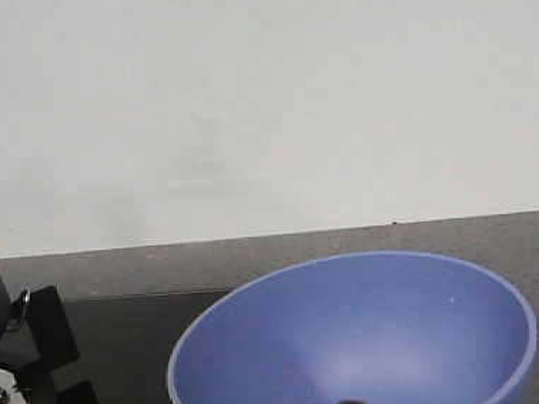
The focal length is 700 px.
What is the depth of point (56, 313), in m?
0.396
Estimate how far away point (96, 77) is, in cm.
55.5
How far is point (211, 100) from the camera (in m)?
0.550
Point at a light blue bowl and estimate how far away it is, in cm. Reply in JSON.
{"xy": [421, 336], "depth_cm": 34.0}
